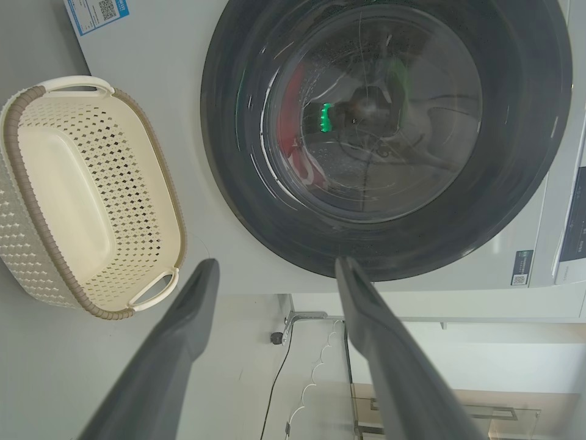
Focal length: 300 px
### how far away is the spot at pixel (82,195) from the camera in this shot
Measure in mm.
429 millimetres

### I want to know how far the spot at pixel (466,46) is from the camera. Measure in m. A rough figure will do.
0.36 metres

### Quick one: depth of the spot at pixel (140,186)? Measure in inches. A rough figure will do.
17 inches

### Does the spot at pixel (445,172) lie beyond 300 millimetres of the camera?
yep

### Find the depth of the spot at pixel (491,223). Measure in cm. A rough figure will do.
39 centimetres

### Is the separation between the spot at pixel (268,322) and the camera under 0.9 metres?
nope

